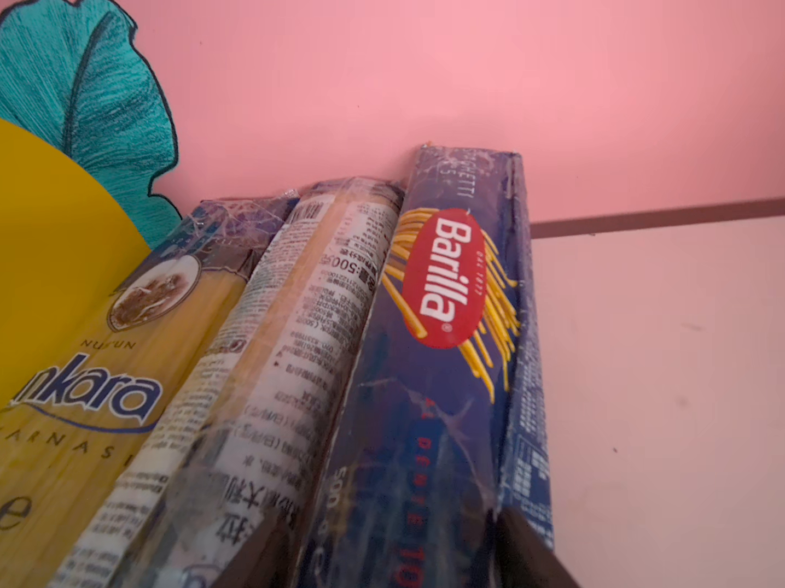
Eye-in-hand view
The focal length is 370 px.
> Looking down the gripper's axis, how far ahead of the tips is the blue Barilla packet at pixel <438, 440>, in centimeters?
approx. 1.1 centimeters
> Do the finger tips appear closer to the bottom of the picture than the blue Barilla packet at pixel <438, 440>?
yes
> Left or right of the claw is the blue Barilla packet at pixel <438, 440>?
right
